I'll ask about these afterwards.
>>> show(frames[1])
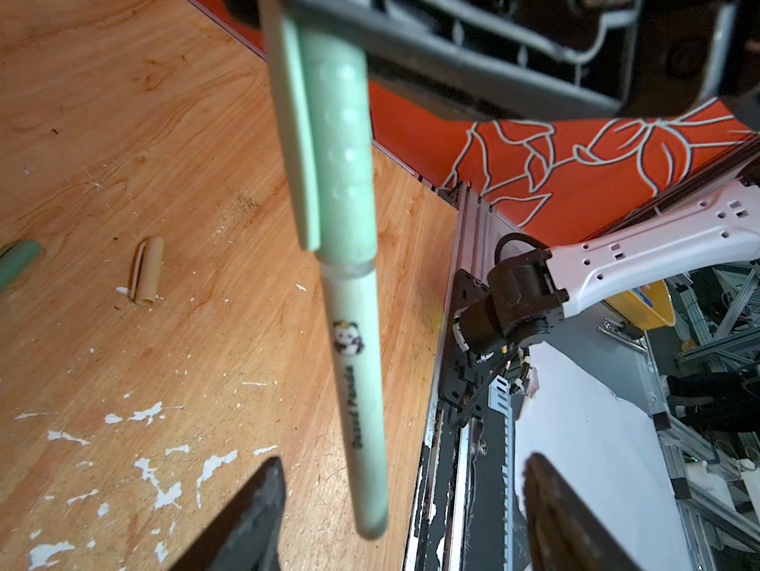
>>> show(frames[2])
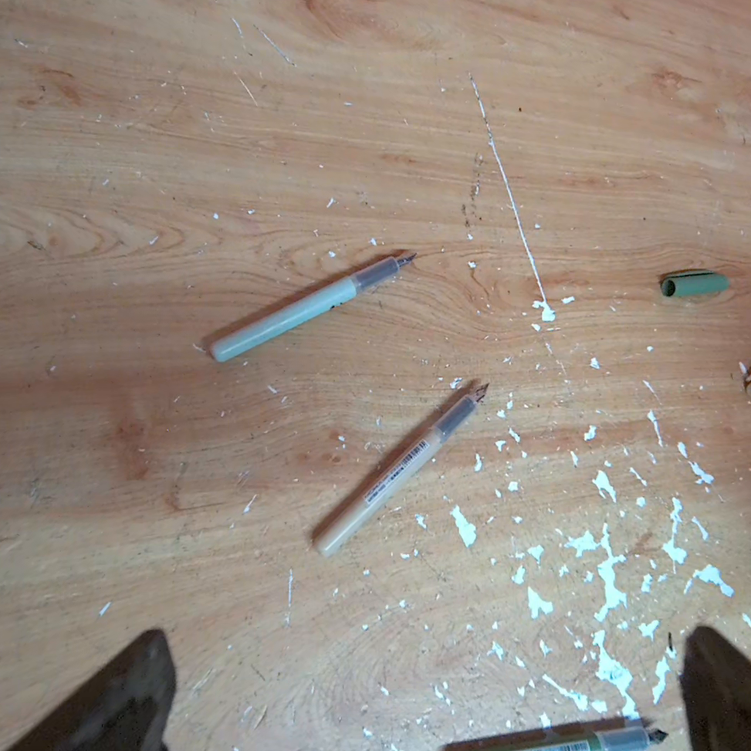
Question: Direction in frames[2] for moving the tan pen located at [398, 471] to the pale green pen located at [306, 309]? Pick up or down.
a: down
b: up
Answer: b

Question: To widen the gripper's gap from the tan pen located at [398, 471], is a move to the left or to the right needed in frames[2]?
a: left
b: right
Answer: b

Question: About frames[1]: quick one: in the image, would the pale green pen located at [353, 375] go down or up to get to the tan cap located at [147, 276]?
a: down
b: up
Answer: b

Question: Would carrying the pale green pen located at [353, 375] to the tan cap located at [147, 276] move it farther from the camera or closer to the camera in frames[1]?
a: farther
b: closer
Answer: a

